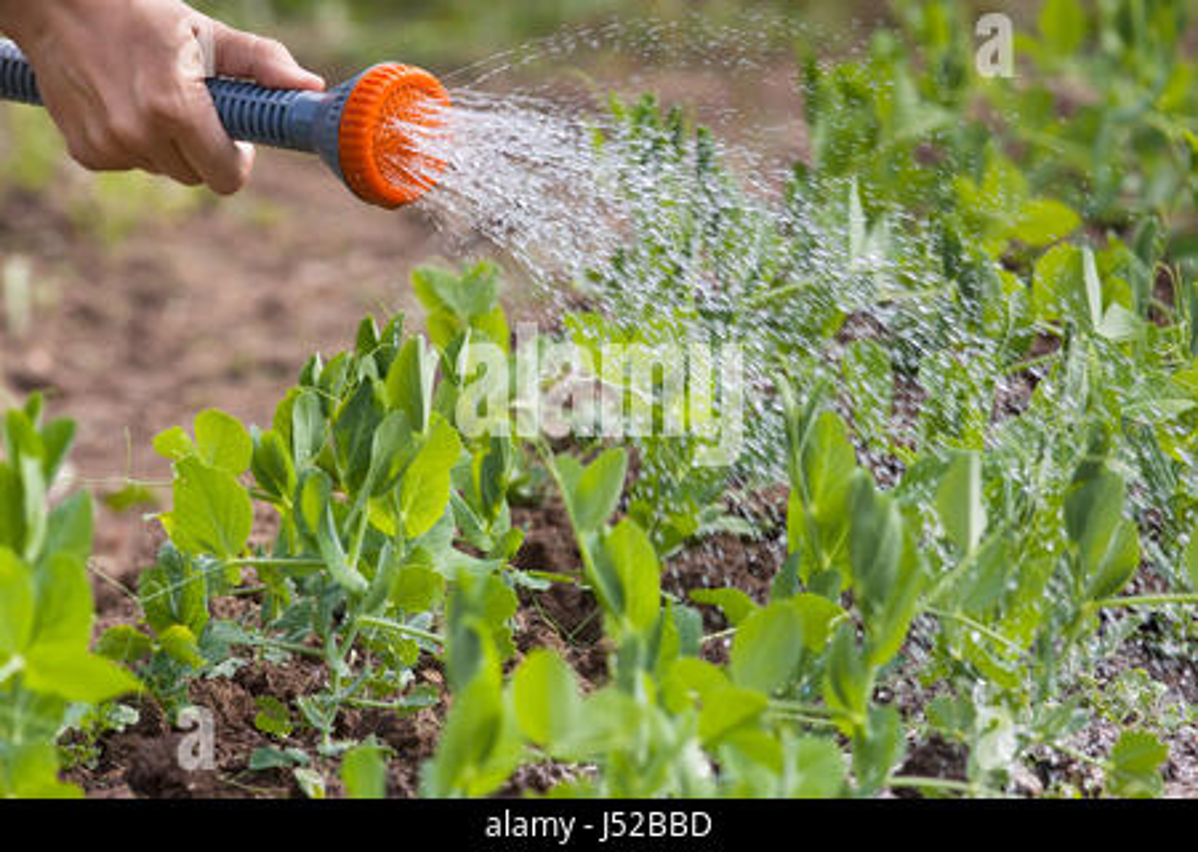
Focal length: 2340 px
> Tell me the distance from the viewpoint to the green leaf at (1103, 533).
89.9 cm
> Does a 8 cm opening suffice to grasp the pea plant at (328, 533) across its width? Yes or no?
no
> I'm about to grab the green leaf at (1103, 533). How wide is it?
2.6 cm
> Determine the length of the orange spray nozzle at (392, 134).
6.7 cm
> What size is the green leaf at (1103, 533) along its longest edge?
4.6 cm
